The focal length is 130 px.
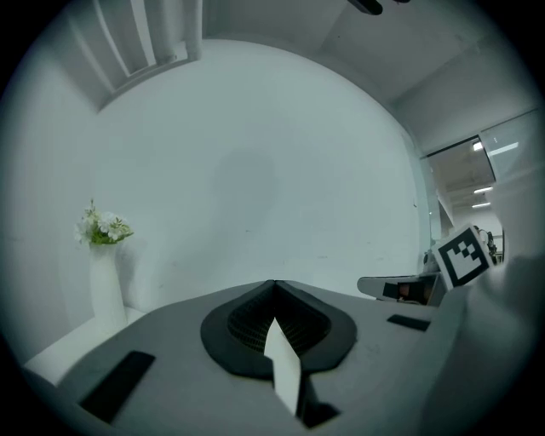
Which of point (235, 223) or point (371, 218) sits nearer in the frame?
point (235, 223)

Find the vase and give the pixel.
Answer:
(104,285)

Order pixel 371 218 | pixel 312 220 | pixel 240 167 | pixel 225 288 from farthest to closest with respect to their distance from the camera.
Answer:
1. pixel 371 218
2. pixel 312 220
3. pixel 240 167
4. pixel 225 288

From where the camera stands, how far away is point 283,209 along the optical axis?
1.427 feet

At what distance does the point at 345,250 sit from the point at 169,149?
77.7 centimetres

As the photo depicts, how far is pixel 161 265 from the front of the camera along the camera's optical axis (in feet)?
1.003

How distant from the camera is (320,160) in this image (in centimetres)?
50.7

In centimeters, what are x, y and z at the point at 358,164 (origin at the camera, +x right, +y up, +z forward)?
(45.3, 27.6, 58.3)

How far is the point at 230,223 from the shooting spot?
1.254ft

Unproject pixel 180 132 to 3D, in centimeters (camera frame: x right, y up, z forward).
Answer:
(-34.7, 31.4, 36.4)

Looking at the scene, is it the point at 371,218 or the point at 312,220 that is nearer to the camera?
the point at 312,220

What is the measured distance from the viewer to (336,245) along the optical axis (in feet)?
1.565

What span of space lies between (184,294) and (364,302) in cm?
45.4

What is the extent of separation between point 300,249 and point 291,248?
0.033 metres

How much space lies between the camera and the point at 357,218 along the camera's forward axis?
1.731 feet

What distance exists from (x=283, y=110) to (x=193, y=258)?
2.285 feet

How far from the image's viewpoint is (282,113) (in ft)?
1.604

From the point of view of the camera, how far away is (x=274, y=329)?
33.6 cm
